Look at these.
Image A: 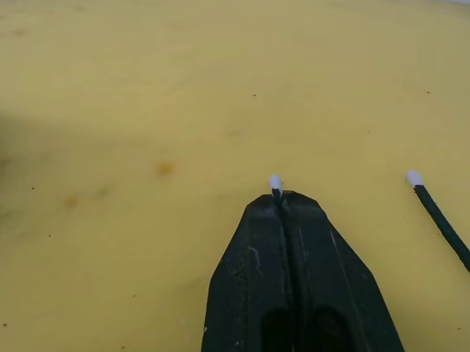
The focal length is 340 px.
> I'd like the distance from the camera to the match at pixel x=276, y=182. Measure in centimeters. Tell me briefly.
It's roughly 11.5 centimetres from the lens.
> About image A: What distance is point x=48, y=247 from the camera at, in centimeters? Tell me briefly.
Maybe 9.7 centimetres.
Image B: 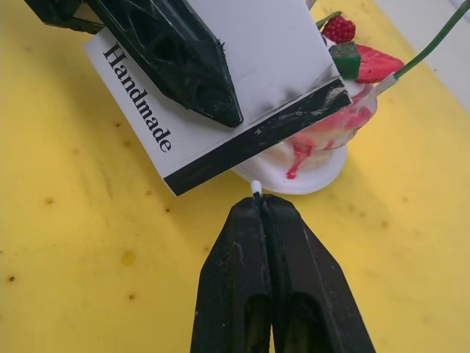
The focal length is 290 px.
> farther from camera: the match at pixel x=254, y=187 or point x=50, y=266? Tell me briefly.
Point x=50, y=266 lies farther out.
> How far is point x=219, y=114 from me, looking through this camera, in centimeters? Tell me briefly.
10.9 centimetres from the camera.
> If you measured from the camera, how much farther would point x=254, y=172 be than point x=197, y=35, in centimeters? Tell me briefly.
That's about 9.2 centimetres.
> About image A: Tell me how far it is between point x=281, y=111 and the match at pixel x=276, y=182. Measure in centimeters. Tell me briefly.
About 4.6 centimetres apart.
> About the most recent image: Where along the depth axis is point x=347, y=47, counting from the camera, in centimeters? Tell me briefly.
About 15.3 centimetres from the camera.
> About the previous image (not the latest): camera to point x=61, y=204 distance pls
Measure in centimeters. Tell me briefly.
Close to 10.8 centimetres.
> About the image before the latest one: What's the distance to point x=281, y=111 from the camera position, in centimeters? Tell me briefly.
The depth is 14.8 centimetres.
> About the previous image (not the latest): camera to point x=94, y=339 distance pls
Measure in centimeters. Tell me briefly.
About 8.0 centimetres.
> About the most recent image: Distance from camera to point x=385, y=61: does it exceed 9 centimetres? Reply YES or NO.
YES.
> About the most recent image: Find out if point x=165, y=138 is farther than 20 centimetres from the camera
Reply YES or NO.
NO.
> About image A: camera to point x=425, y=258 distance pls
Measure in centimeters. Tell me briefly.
About 10.0 centimetres from the camera.
